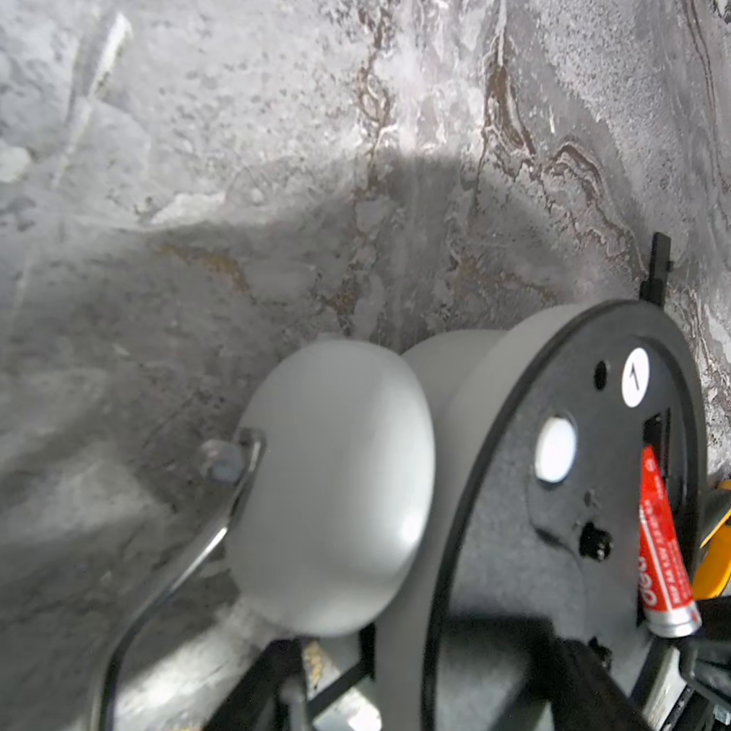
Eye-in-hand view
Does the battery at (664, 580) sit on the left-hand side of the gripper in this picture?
No.
